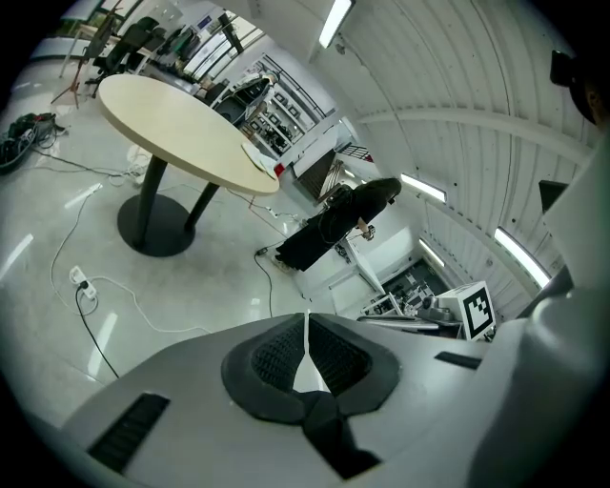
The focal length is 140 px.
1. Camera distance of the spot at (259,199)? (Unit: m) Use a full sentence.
Seen from the camera, the spot at (259,199) lies at a depth of 2.299m.
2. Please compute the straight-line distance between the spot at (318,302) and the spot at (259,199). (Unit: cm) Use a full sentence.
The estimated distance from the spot at (259,199) to the spot at (318,302) is 185.0cm.
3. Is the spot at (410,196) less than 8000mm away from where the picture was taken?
Yes
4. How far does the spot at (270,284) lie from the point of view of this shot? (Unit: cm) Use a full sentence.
In this image, the depth of the spot at (270,284) is roughly 132.8cm.
